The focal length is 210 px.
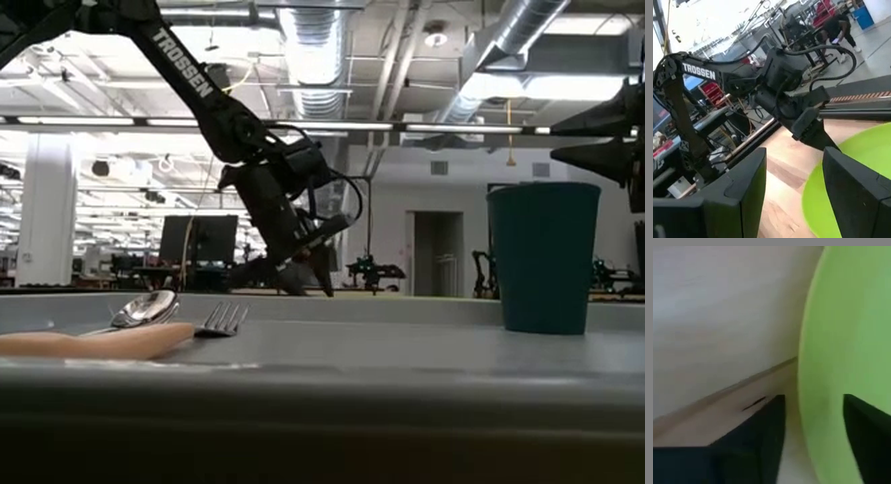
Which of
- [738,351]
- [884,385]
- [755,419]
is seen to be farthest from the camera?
[884,385]

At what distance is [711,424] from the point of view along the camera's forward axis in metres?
0.10

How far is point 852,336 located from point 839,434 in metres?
0.05

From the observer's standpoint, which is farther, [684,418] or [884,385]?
[884,385]

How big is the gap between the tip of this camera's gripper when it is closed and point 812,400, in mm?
8

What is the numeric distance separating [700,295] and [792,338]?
4.5 centimetres

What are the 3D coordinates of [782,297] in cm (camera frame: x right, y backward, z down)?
(0.6, -10.5, -3.3)

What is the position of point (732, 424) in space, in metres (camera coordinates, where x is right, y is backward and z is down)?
(-0.018, -0.100, 0.027)

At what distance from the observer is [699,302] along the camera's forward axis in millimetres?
92

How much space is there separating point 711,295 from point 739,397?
4.6 centimetres

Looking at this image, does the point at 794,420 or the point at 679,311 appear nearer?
the point at 679,311

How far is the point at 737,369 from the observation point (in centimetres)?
9.9

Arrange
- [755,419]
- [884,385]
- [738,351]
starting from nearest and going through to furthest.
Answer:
[755,419] < [738,351] < [884,385]

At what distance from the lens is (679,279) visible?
89 millimetres

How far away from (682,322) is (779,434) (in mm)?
60

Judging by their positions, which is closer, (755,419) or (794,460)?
(755,419)

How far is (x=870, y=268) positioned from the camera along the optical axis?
0.11 meters

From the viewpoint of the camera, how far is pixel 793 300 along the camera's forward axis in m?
0.11

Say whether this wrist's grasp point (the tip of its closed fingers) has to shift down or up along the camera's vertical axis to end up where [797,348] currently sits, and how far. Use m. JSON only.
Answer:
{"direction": "up", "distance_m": 0.029}

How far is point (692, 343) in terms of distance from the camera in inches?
3.64

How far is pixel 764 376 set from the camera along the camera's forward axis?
104 millimetres

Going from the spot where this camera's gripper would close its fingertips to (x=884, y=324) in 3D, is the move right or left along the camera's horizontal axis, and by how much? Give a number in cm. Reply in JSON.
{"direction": "right", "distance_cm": 4.3}

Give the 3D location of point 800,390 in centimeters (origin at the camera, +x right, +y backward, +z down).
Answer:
(1.3, -9.5, 1.1)

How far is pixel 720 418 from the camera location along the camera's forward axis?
98 mm

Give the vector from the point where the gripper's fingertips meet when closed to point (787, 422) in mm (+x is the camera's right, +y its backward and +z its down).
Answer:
(-13, -2, 10)

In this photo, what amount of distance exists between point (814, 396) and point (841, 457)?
4.1 cm
